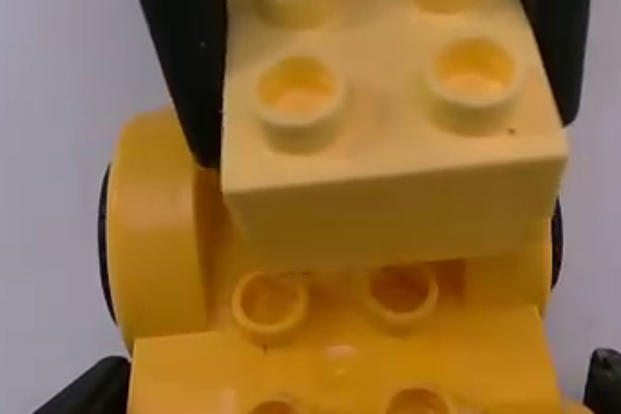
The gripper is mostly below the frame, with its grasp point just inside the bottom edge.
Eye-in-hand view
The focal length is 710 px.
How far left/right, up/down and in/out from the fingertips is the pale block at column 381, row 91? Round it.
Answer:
The end effector reaches the pale block at column 381, row 91 with its fingertips after moving 0 cm right, 5 cm up and 0 cm back.
